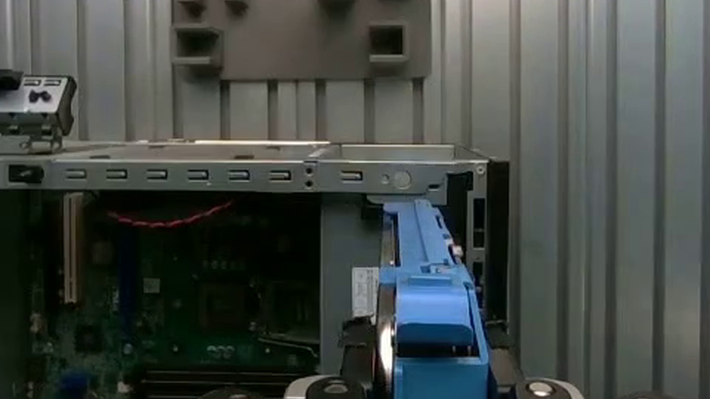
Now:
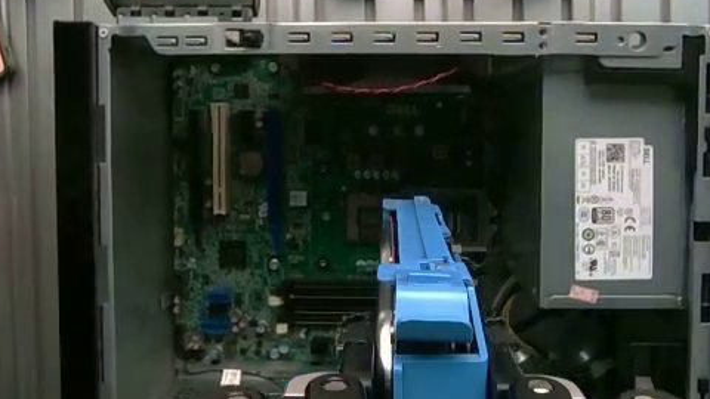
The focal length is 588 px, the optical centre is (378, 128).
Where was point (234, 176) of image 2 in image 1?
[87, 265]
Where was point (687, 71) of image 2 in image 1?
[453, 207]
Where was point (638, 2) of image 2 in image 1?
[488, 93]
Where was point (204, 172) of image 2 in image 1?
[57, 261]
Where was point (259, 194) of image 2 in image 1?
[113, 281]
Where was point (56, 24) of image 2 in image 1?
out of view
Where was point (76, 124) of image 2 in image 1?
out of view
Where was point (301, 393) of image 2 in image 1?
on the gripper
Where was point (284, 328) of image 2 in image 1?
out of view
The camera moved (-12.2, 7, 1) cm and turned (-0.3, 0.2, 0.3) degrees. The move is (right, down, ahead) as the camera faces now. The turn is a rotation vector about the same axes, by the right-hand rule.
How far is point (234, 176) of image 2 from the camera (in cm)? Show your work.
Same point in image 1: (87, 265)
Lens distortion: small
Without the rotation = (87, 265) rotated by (0.3, -0.2, -0.3) degrees = (86, 264)
Shift in x = 86 - 234 = -148 px
Pixels from centre = 86 - 378 = -292 px
Depth = (focal length · move right - pixels from centre · move ahead) / shift = (588 · (-12.2) - (-292) · 1) / (-148) = (-7173.6 - (-292)) / (-148) = -6881.6 / (-148) = 46.5 cm
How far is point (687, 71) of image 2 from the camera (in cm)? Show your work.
Same point in image 1: (453, 207)
Lens distortion: small
Without the rotation = (453, 207) rotated by (0.3, -0.2, -0.3) degrees = (451, 203)
Shift in x = 451 - 687 = -236 px
Pixels from centre = 451 - 378 = 73 px
Depth = (focal length · move right - pixels from centre · move ahead) / shift = (588 · (-12.2) - 73 · 1) / (-236) = (-7173.6 - 73) / (-236) = -7246.6 / (-236) = 30.7 cm
